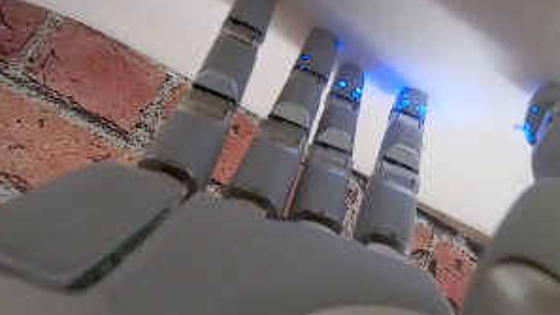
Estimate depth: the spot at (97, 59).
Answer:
Around 35.7 centimetres
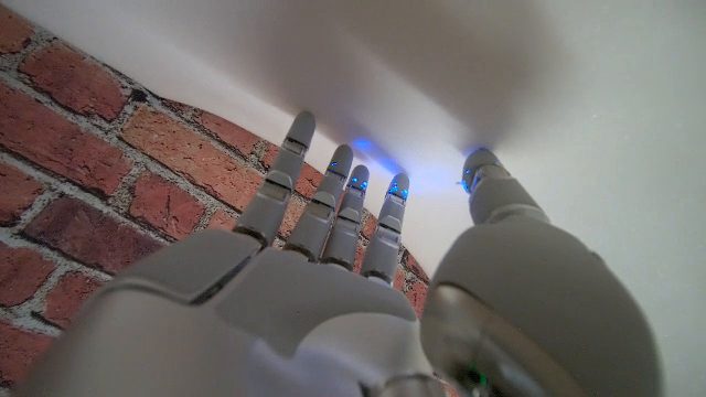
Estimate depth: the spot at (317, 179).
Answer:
Around 38.7 centimetres
